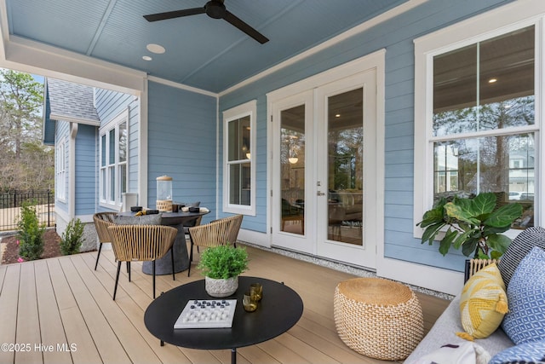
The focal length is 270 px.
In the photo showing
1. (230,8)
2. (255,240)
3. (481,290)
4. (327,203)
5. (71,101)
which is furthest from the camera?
(71,101)

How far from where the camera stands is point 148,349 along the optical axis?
1.84 m

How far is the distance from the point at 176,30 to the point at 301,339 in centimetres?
374

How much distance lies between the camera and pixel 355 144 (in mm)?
3455

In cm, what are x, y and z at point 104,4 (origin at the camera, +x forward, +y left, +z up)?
(295, 186, 196)

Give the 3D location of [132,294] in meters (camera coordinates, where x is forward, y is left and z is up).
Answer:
(2.75, 1.44, -1.16)

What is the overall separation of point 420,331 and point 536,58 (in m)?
2.39

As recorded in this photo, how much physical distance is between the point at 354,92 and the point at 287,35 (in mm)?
1182

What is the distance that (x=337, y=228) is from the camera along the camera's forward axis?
3.62 m

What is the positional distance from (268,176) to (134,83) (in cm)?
285

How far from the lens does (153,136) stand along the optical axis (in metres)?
4.87

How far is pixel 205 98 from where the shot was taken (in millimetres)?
5602

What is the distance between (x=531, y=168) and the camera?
88.9 inches

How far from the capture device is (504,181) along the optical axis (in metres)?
2.40

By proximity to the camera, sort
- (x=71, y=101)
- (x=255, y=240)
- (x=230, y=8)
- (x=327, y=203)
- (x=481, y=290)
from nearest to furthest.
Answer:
(x=481, y=290), (x=230, y=8), (x=327, y=203), (x=255, y=240), (x=71, y=101)

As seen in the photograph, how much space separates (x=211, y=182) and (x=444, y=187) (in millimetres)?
4259

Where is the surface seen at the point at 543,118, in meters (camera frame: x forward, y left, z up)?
(2.16, -2.20, 0.52)

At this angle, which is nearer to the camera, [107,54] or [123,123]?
[107,54]

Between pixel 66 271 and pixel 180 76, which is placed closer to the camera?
pixel 66 271

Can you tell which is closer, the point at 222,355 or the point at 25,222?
the point at 222,355

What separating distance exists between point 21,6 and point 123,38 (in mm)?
1019

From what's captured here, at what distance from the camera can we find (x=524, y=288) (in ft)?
3.87

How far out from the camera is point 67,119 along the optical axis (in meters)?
6.64
